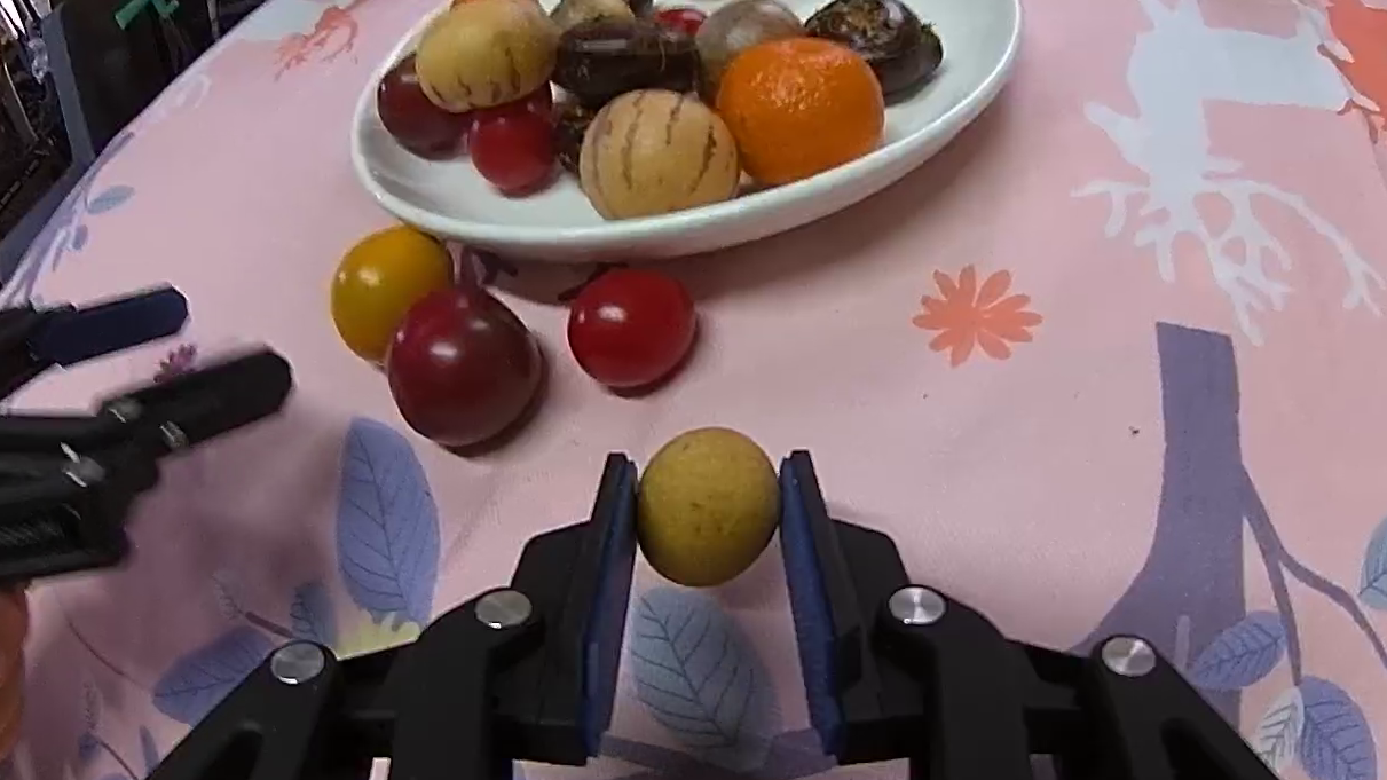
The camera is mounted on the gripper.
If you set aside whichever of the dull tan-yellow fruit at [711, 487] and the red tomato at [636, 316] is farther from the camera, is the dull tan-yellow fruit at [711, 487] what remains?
yes
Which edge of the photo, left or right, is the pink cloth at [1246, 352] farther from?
left
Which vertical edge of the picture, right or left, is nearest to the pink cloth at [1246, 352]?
right
